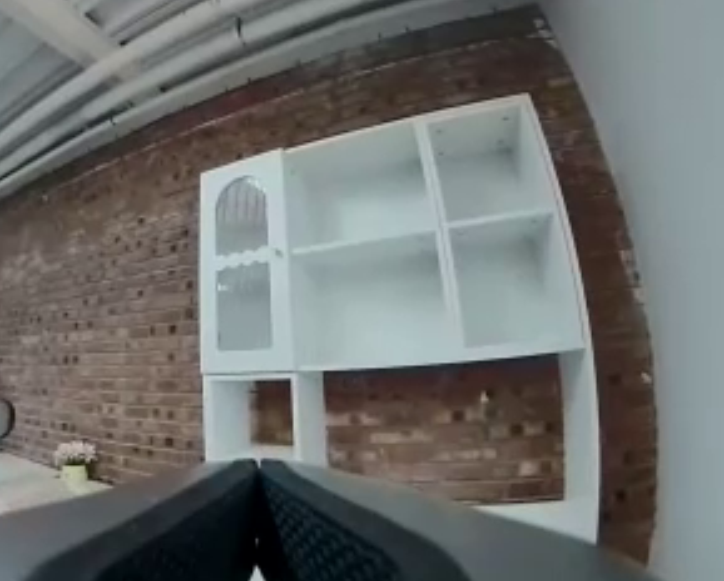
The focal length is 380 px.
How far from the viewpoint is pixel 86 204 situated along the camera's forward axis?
174.4 cm

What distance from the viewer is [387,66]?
4.778ft

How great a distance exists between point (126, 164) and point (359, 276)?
1489mm

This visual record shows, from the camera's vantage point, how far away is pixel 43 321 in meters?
1.642

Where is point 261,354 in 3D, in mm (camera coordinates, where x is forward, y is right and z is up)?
(973, -262, -173)

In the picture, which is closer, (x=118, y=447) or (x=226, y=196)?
(x=226, y=196)

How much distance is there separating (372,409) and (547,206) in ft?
2.563

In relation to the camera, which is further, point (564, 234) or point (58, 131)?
point (58, 131)

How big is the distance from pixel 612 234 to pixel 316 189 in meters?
0.993

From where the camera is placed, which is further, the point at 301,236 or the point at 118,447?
the point at 118,447

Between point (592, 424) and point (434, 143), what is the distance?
851 mm

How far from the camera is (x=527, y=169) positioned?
3.487 ft

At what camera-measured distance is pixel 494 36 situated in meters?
1.378

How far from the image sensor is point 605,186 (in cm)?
119.4

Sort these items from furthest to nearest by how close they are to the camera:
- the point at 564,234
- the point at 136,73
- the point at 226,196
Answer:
the point at 136,73 > the point at 226,196 > the point at 564,234

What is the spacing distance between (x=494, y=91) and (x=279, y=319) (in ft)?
3.746

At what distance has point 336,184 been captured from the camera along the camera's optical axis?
4.273ft

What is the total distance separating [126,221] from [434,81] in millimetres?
1559

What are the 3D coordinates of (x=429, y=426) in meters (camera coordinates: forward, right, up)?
(1.174, 0.220, -0.423)

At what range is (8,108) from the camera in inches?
67.71

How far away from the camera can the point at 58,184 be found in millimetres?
1865

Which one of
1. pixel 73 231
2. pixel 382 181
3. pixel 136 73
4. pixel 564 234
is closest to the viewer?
pixel 564 234

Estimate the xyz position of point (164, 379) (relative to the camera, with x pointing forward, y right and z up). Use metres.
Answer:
(1.402, -0.807, -0.381)
